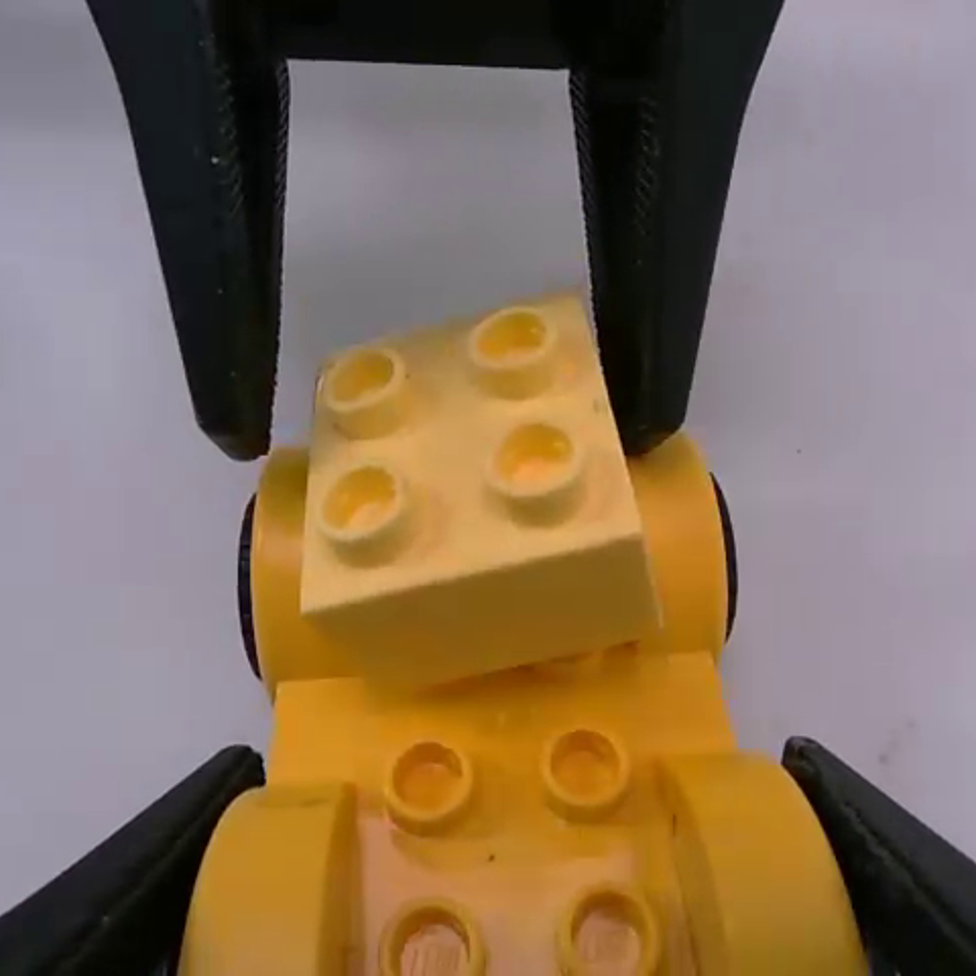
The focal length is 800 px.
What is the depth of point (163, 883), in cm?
6.9
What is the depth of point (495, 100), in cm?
24.3
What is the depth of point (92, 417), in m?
0.151
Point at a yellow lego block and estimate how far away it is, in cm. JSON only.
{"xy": [476, 547], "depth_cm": 7.4}
